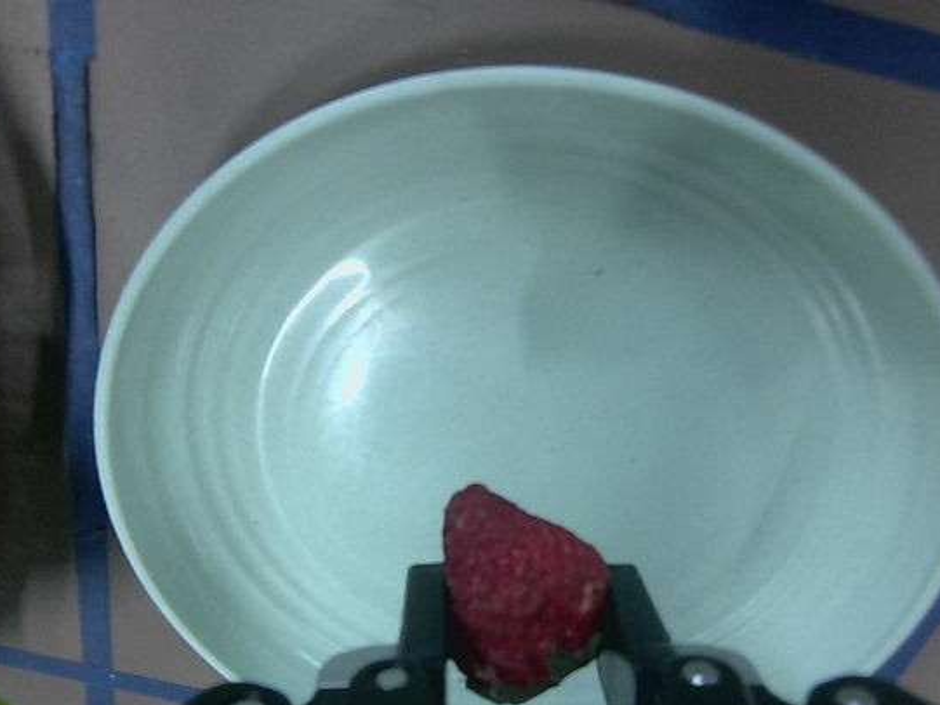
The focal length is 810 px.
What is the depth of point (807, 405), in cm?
18.4
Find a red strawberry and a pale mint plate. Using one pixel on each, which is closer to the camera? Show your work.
Red strawberry: at (529, 582), depth: about 12.8 cm
Pale mint plate: at (579, 290), depth: about 17.7 cm
Comparison: 12.8 < 17.7
Closer to the camera: red strawberry
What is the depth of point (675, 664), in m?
0.115
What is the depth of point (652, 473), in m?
0.201
